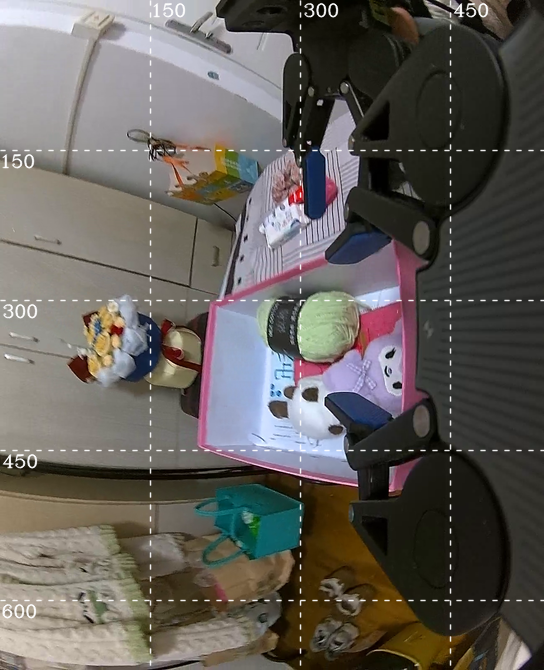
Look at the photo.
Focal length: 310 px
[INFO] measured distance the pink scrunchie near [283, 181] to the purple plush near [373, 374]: 38.6 centimetres
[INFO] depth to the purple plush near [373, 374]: 28.8 centimetres
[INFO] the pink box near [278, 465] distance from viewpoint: 30.2 centimetres
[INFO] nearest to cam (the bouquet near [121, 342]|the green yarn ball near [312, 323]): the green yarn ball
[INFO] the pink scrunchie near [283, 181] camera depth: 51.0 centimetres
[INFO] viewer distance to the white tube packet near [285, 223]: 50.7 centimetres
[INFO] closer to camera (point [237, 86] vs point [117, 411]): point [237, 86]
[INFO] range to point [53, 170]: 98.7 centimetres
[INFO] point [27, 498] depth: 76.3 centimetres
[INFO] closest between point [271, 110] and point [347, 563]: point [271, 110]
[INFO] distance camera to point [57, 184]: 94.7 centimetres
